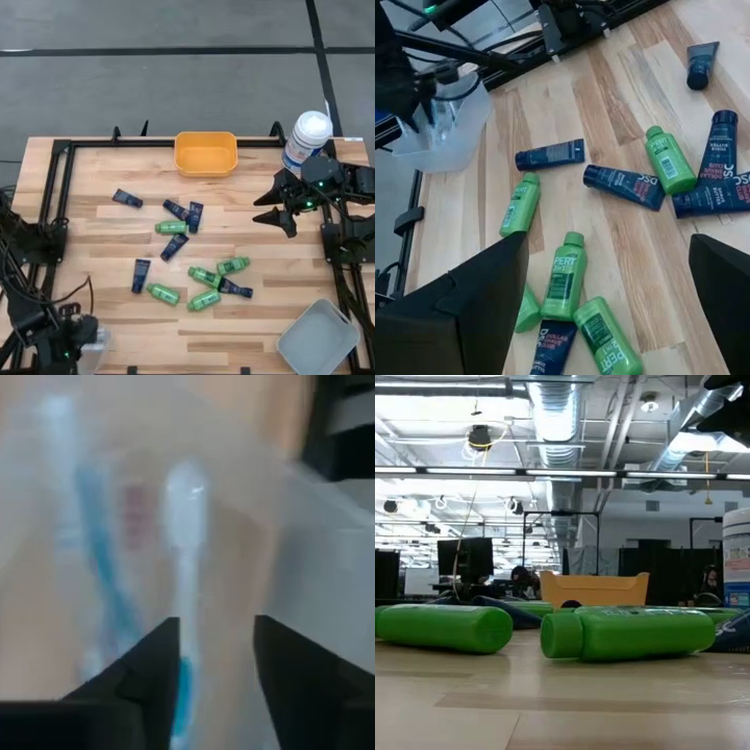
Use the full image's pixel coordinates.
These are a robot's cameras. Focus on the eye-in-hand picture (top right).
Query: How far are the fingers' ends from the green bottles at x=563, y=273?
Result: I estimate 10.9 in.
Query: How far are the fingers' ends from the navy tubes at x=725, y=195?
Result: I estimate 11.3 in.
